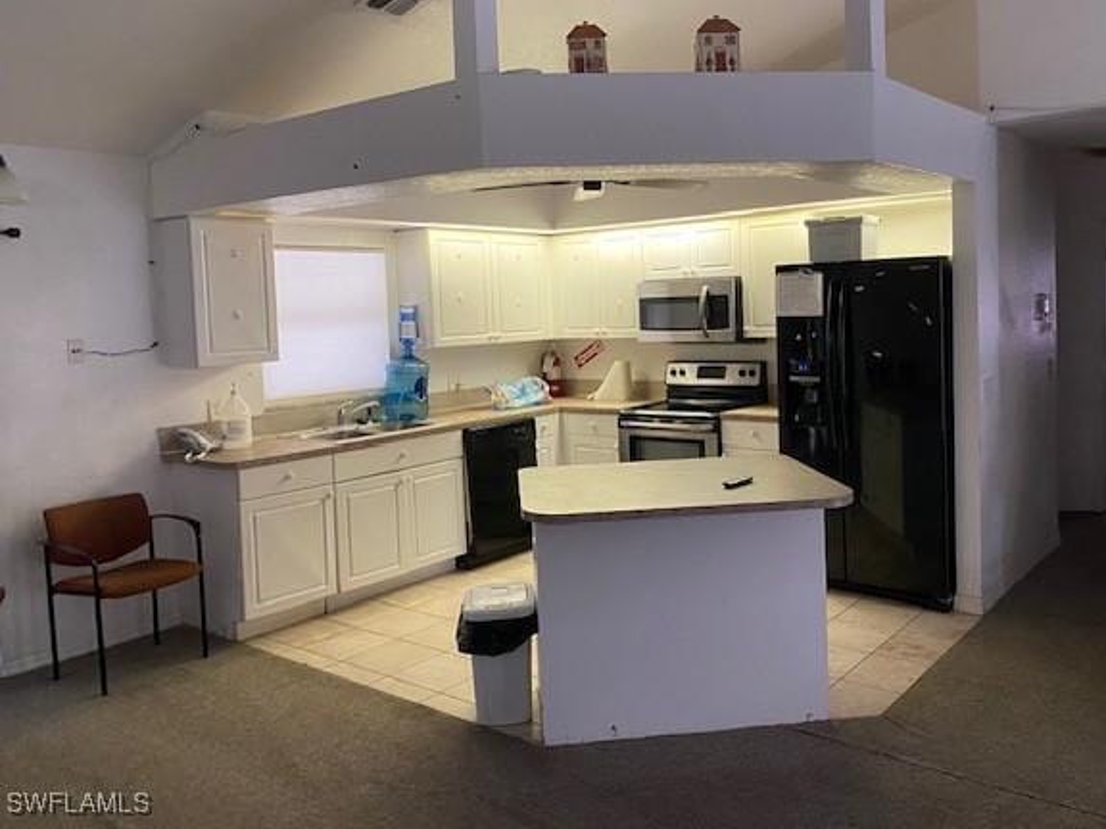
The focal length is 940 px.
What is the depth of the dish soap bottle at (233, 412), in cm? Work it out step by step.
Opposite edges: (234, 383), (236, 448)
Real size ≈ 32.7 cm
Size in the image = sqrt((236 - 234)^2 + (448 - 383)^2) = 65 px
Depth = focal length * real size / size in the image = 940 * 32.7 / 65 = 472.9 cm
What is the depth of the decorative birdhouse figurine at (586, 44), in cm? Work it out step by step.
Opposite edges: (586, 21), (586, 73)
Real size ≈ 18.7 cm
Size in the image = 73 - 21 = 52 px
Depth = focal length * real size / size in the image = 940 * 18.7 / 52 = 338.0 cm
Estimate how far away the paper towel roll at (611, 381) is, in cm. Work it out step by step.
Opposite edges: (616, 359), (616, 402)
Real size ≈ 29.2 cm
Size in the image = 402 - 359 = 43 px
Depth = focal length * real size / size in the image = 940 * 29.2 / 43 = 638.3 cm
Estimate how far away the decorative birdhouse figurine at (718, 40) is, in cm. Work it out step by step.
Opposite edges: (717, 15), (717, 72)
Real size ≈ 20.7 cm
Size in the image = 72 - 15 = 57 px
Depth = focal length * real size / size in the image = 940 * 20.7 / 57 = 341.4 cm
